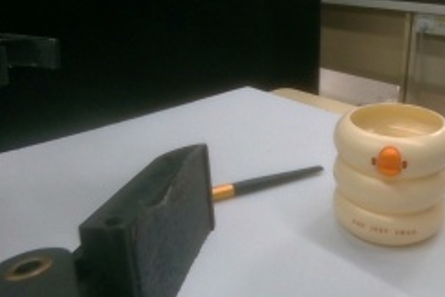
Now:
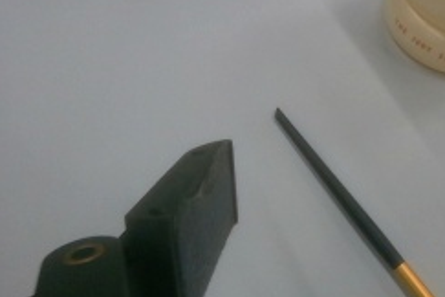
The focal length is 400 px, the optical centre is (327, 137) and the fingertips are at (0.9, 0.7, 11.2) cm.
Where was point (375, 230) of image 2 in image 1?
out of view
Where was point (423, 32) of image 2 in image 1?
[376, 220]
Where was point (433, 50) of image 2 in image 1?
[389, 230]
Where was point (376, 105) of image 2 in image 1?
[367, 287]
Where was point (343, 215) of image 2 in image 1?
out of view
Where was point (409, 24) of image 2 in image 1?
[363, 219]
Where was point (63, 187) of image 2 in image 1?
out of view
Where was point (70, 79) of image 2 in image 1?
out of view
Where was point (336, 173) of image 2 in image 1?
out of view
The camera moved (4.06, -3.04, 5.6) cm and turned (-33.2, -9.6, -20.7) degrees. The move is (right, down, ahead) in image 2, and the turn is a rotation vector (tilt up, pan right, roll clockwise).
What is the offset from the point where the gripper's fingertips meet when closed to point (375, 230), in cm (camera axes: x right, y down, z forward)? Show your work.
Match in image 1: out of view, so can't triangulate
Estimated depth ≈ 20.2 cm
Right of the camera = (x - centre x) * depth / focal length = (375 - 327) * 20.2 / 400 = 2.4 cm
Down from the camera = (y - centre y) * depth / focal length = (230 - 137) * 20.2 / 400 = 4.7 cm
Offset = (right, down, depth) - fingertips = (2.4, 4.7, 20.2) - (0.9, 0.7, 11.2) = (1.5, 4.0, 9.0) cm
Between the fingers? no
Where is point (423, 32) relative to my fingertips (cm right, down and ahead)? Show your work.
Match in image 1: (376, 220)
Lens distortion: small
Corrected for the turn = (376, 220) rotated by (33.2, 9.6, 20.7) degrees = (459, 10)
Parallax in x = 459 - 423 = 36 px
Pixels from centre = 459 - 327 = 132 px
Depth = (focal length * move right - pixels from centre * move ahead) / parallax = (400 * 4.06 - 132 * 5.6) / 36 = (1624 - 739.2) / 36 = 884.8 / 36 = 24.6 cm
Right of the camera = (x - centre x) * depth / focal length = (423 - 327) * 24.6 / 400 = 5.9 cm
Down from the camera = (y - centre y) * depth / focal length = (32 - 137) * 24.6 / 400 = -6.5 cm
Offset = (right, down, depth) - fingertips = (5.9, -6.5, 24.6) - (0.9, 0.7, 11.2) = (5.0, -7.2, 13.4) cm
Between the fingers? no
